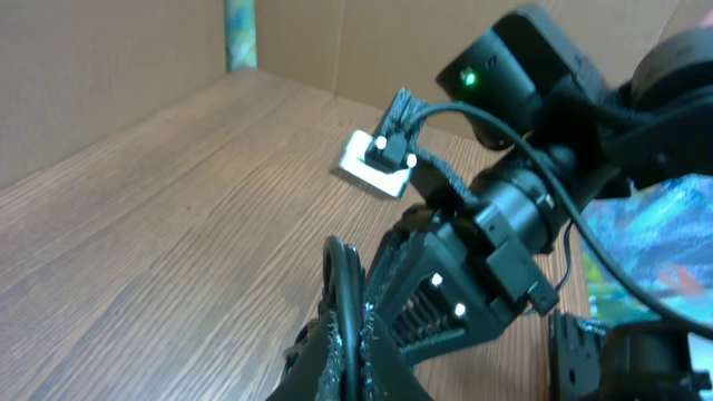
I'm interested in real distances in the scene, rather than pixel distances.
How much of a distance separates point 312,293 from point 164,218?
23.6cm

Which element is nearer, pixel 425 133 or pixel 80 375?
pixel 80 375

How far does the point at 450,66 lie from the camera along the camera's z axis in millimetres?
226

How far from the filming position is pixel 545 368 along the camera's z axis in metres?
0.426

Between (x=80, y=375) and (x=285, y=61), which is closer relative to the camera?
(x=80, y=375)

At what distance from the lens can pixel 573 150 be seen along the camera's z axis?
0.217 metres

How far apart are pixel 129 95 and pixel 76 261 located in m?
0.333

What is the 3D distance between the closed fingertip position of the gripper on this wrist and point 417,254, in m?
0.097

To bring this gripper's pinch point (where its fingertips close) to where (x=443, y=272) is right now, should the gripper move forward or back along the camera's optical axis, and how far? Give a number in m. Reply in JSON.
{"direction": "forward", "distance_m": 0.090}

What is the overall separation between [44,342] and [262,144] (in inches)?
16.56

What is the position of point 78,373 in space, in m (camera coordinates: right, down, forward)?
(-0.266, 0.165, 0.342)

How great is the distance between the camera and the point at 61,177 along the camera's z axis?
52.6 centimetres

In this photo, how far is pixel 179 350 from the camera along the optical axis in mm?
374

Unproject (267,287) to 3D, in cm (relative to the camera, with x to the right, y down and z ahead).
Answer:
(-11.0, 10.7, 44.6)

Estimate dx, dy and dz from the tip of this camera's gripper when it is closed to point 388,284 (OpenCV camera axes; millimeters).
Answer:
(17, 11, 100)

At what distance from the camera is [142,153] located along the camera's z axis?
23.49 inches

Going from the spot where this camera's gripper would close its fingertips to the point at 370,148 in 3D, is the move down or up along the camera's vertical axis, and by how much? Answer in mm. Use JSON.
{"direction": "up", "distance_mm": 61}

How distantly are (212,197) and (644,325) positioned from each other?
20.88 inches

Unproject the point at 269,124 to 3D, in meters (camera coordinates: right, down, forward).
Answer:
(-0.177, -0.154, 0.723)

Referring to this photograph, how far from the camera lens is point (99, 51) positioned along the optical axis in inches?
21.82

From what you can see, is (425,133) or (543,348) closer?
(543,348)

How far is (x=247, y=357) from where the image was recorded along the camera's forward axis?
1.247 feet

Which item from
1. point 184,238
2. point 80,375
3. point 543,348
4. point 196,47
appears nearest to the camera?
point 80,375

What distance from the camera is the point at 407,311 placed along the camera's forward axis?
19.5 centimetres

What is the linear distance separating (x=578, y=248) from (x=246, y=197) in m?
0.545

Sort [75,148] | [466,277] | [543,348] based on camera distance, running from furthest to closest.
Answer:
1. [75,148]
2. [543,348]
3. [466,277]
